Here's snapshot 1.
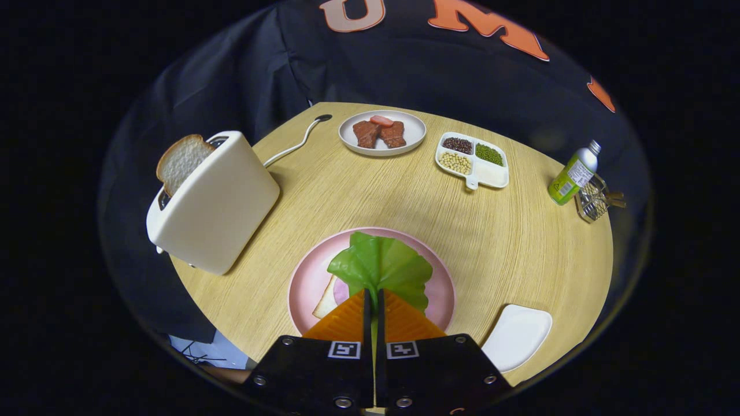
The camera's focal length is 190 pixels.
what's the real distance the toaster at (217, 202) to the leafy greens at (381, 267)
I get 23.1 cm.
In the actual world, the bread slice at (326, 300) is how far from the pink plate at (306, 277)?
It's about 4.7 cm.
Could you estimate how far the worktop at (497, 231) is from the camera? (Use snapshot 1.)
26.4 cm.
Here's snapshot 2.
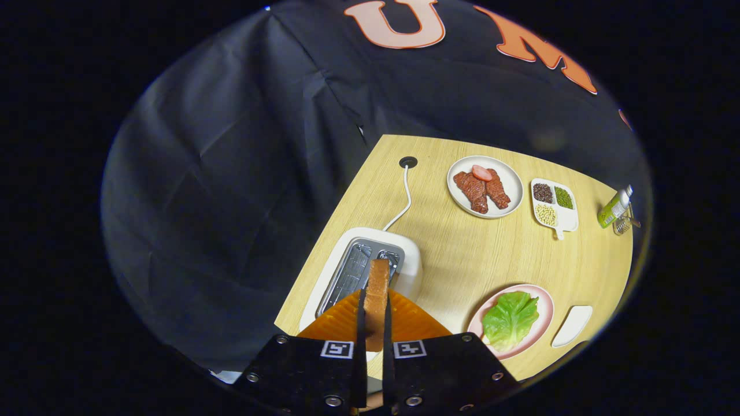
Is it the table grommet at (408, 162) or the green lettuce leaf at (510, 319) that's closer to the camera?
The green lettuce leaf, by the look of it.
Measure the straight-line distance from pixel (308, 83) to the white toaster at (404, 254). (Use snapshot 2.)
Somewhere around 82.2 cm.
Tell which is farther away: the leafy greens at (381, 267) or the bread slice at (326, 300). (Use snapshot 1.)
The farther one is the bread slice.
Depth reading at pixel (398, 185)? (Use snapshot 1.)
33.2 cm.
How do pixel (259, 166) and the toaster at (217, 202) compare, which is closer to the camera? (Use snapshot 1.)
I'd say the toaster at (217, 202).
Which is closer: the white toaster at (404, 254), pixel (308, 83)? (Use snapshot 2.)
the white toaster at (404, 254)
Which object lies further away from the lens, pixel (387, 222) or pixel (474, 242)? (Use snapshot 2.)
Pixel (387, 222) is deeper.
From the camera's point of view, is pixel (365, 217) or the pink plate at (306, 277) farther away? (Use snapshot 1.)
Pixel (365, 217), I'd say.
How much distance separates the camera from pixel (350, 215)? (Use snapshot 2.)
51.5 cm or so.
